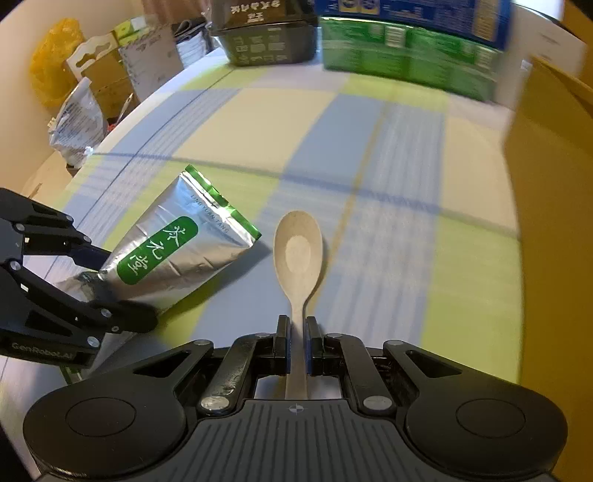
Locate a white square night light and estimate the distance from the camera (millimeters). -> I don't see any white square night light in this image.
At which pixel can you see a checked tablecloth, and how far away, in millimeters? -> column 389, row 185, 232 millimeters
